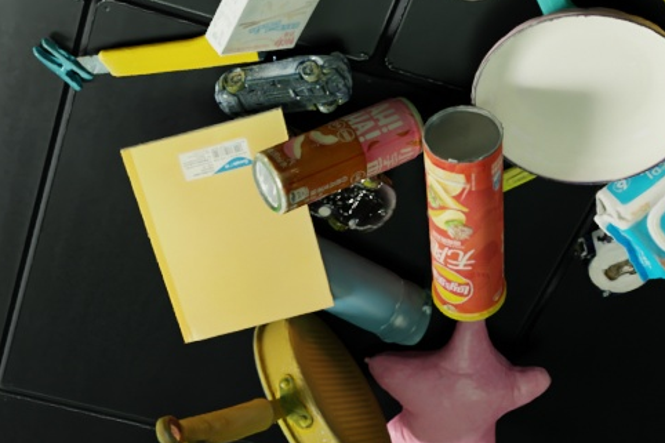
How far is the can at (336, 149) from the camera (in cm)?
109.2
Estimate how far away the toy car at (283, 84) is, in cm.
110.0
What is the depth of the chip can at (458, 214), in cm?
114.3
